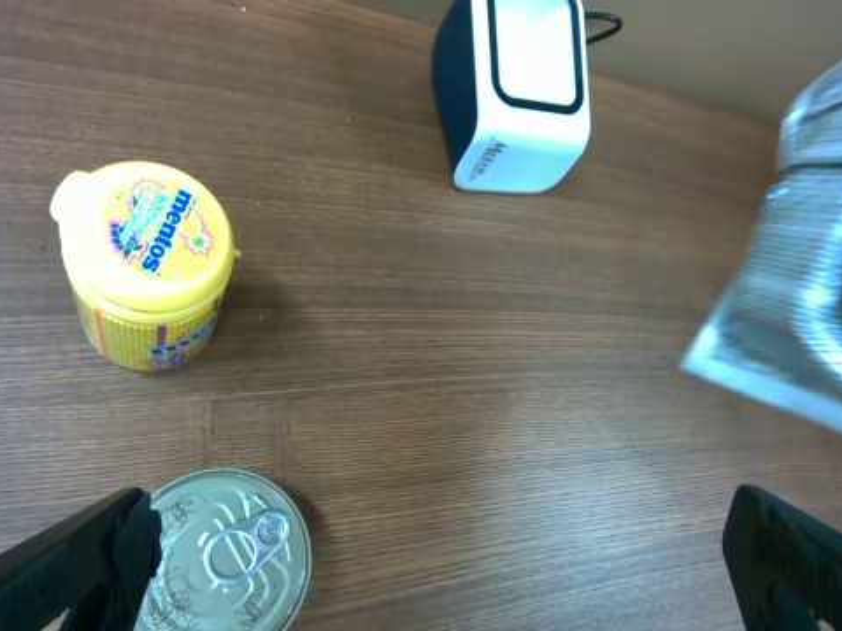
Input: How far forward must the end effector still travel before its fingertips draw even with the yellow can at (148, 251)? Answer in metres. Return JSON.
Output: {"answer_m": 0.105}
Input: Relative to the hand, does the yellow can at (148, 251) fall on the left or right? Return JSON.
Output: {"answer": "left"}
